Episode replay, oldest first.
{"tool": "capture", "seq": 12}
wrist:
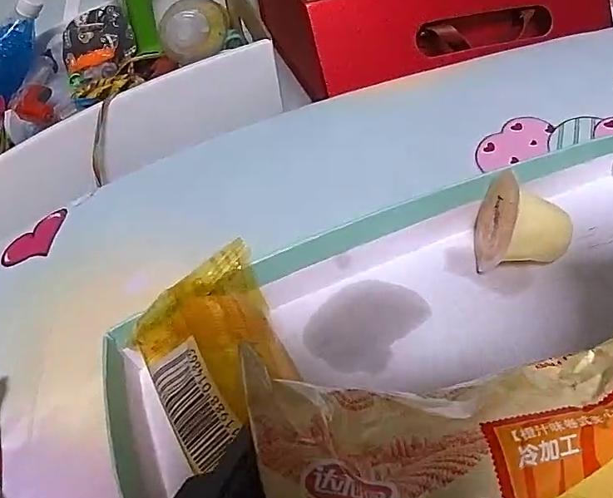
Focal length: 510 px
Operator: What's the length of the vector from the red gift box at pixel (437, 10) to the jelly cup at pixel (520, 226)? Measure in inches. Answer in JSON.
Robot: {"estimate_in": 11.7}
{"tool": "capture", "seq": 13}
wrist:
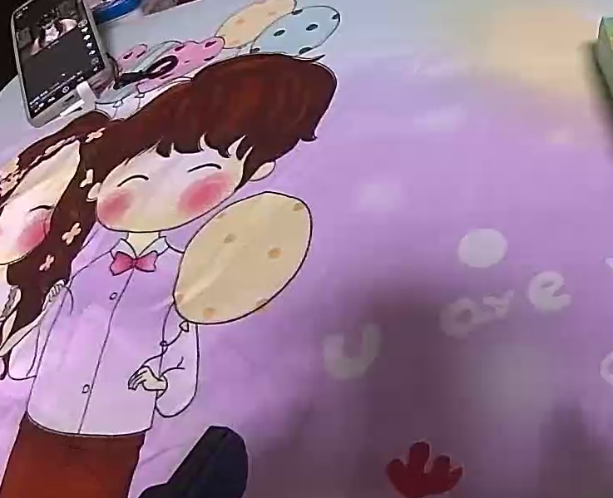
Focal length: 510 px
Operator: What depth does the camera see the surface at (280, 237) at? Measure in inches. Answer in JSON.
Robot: {"estimate_in": 8.7}
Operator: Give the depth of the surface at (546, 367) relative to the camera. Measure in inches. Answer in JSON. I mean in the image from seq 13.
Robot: {"estimate_in": 6.2}
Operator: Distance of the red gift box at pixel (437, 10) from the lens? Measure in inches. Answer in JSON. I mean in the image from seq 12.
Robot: {"estimate_in": 16.5}
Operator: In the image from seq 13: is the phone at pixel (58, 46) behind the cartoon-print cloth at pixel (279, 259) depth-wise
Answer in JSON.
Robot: {"estimate": true}
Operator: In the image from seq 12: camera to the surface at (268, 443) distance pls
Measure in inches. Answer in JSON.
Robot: {"estimate_in": 3.6}
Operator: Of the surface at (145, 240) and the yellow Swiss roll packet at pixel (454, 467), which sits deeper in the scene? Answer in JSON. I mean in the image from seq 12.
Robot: {"estimate": "surface at (145, 240)"}
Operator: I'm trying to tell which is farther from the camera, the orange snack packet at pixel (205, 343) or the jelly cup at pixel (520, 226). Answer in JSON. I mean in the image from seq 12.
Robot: {"estimate": "jelly cup"}
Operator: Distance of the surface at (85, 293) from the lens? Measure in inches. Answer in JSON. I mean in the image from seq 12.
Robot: {"estimate_in": 11.1}
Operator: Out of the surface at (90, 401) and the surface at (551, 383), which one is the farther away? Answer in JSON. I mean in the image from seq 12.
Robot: {"estimate": "surface at (90, 401)"}
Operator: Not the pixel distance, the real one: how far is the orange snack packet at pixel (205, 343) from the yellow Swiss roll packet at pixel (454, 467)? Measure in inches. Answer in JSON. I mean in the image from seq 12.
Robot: {"estimate_in": 4.5}
